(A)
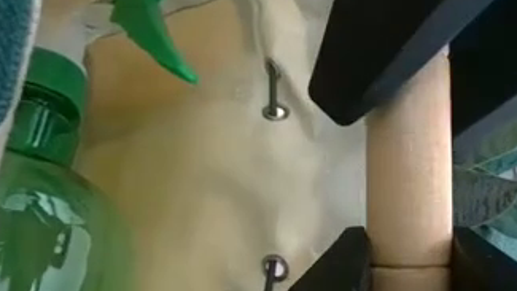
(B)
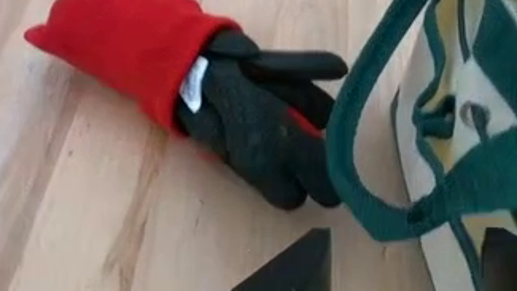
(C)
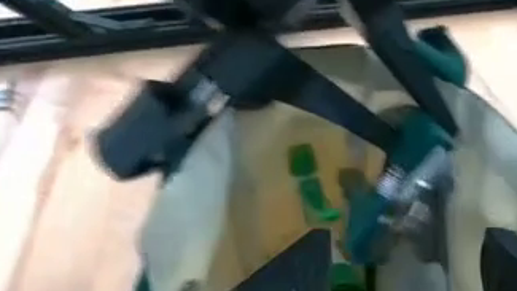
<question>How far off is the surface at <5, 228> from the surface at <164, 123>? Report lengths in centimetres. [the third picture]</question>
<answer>around 25.7 centimetres</answer>
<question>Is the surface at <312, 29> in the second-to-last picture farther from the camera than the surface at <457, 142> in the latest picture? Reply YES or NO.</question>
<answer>YES</answer>
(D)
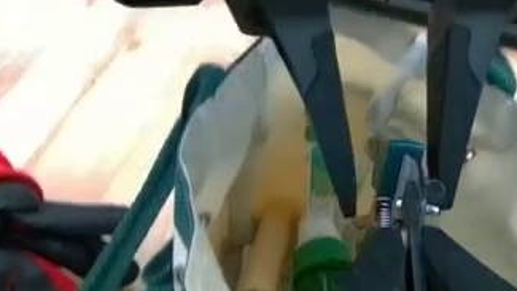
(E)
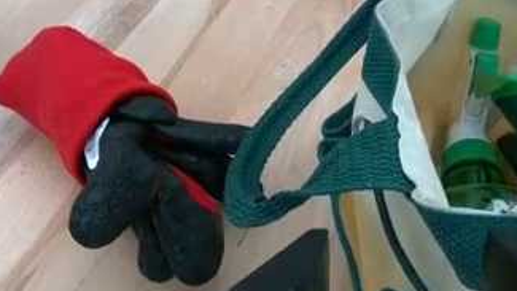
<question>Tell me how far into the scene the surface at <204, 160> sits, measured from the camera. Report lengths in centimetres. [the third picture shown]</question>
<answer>around 23.2 centimetres</answer>
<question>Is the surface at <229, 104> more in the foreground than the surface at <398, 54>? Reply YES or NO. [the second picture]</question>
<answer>YES</answer>
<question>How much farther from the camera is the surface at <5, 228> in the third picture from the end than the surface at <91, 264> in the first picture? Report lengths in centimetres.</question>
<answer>21.8 centimetres</answer>
